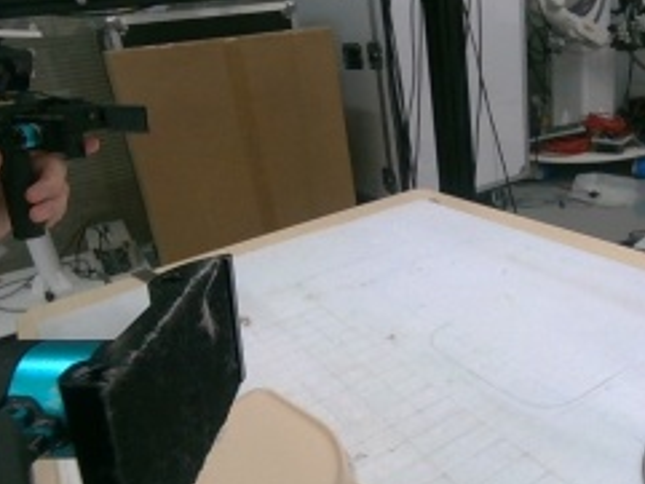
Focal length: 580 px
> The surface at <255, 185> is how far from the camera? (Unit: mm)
2105 mm
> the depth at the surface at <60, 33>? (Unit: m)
2.426 m
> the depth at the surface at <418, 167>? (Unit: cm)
199.2 cm
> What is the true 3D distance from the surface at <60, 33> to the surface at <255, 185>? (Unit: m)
1.035 m
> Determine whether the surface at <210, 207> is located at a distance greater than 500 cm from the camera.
Nope
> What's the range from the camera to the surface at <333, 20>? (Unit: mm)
2421 mm
